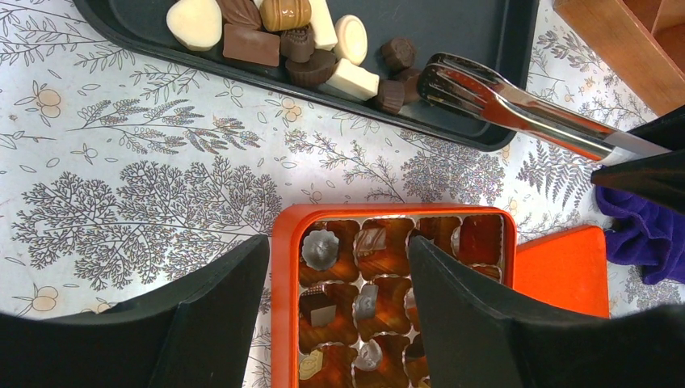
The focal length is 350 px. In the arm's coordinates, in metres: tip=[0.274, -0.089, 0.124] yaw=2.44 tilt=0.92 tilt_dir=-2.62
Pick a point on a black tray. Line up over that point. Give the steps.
Black tray: at (481, 30)
Where the gripper would land: (296, 226)
Gap right in the image ≈ 0.193 m
Gap up in the image ≈ 0.171 m
Image right, in the arm's axes = (cos(yaw), sin(yaw)) = (cos(2.44), sin(2.44)) = (-0.764, 0.645)
Image up, in the arm's axes = (-sin(yaw), cos(yaw)) = (-0.645, -0.764)
Move = gap right × image right + gap up × image up = 0.193 × (-0.764, 0.645) + 0.171 × (-0.645, -0.764) = (-0.258, -0.006) m
Goal = tip + move = (0.274, -0.089) + (-0.258, -0.006) = (0.016, -0.095) m
Length of the move = √((-0.258)² + (-0.006)²) = 0.258 m
Already lined up (within 0.02 m)? 0.258 ≥ 0.02, so no
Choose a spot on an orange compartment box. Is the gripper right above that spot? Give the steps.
Orange compartment box: at (324, 345)
Where the gripper would land: (296, 226)
Gap right in the image ≈ 0.025 m
Gap up in the image ≈ -0.086 m
Image right, in the arm's axes = (cos(yaw), sin(yaw)) = (cos(2.44), sin(2.44)) = (-0.764, 0.645)
Image up, in the arm's axes = (-sin(yaw), cos(yaw)) = (-0.645, -0.764)
Move = gap right × image right + gap up × image up = 0.025 × (-0.764, 0.645) + (-0.086) × (-0.645, -0.764) = (0.036, 0.082) m
Goal = tip + move = (0.274, -0.089) + (0.036, 0.082) = (0.310, -0.007) m
Length of the move = √(0.036² + 0.082²) = 0.090 m
Lined up (within 0.02 m)? 0.090 ≥ 0.02, so no
